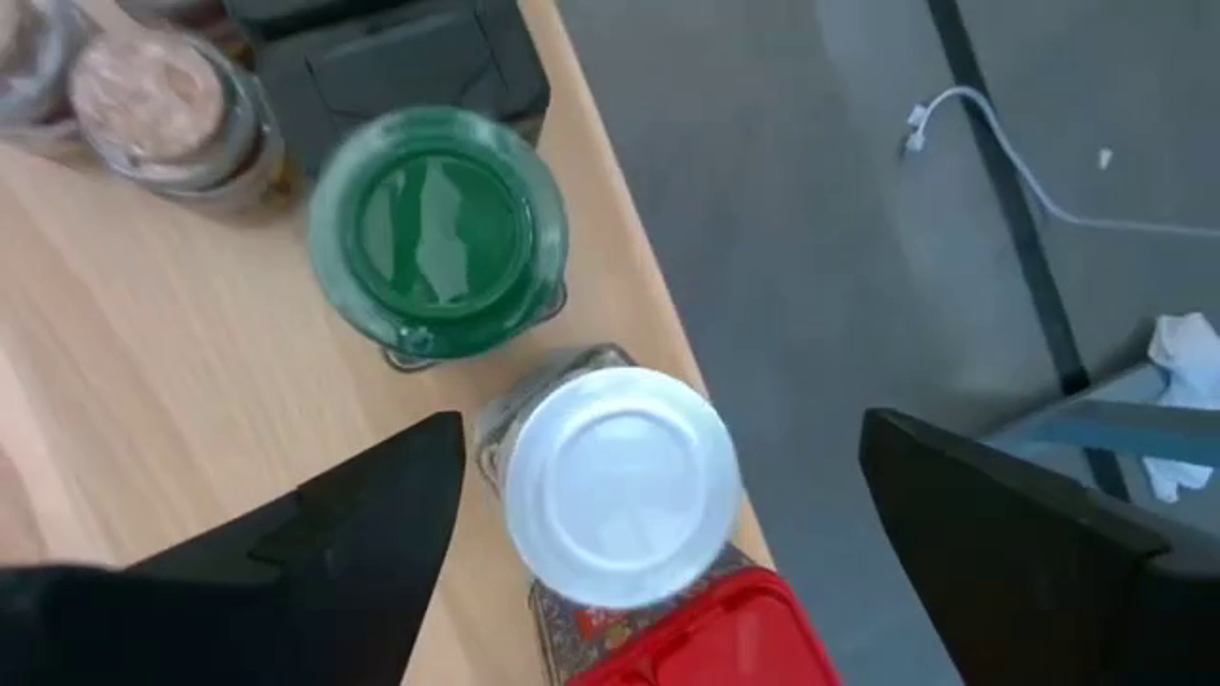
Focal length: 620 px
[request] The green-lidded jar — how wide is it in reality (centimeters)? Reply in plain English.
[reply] roughly 4.4 centimetres
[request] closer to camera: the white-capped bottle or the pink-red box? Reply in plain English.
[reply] The nearer one is the white-capped bottle.
